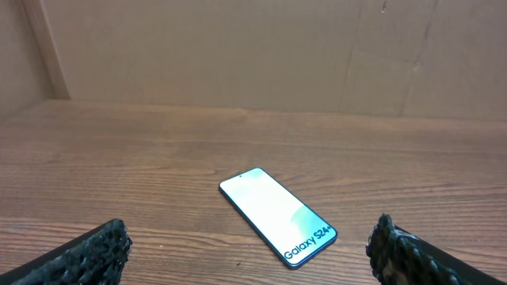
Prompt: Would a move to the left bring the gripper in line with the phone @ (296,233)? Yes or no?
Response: no

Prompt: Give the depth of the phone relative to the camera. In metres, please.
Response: 0.295 metres

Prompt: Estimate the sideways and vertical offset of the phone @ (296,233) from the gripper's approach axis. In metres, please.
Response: right by 0.049 metres / down by 0.150 metres

